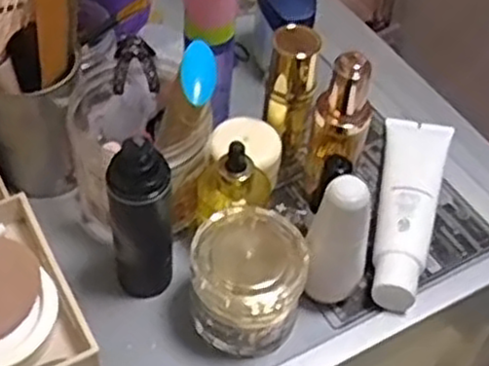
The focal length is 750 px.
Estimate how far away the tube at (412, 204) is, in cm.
54.4
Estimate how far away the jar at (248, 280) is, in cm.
48.4
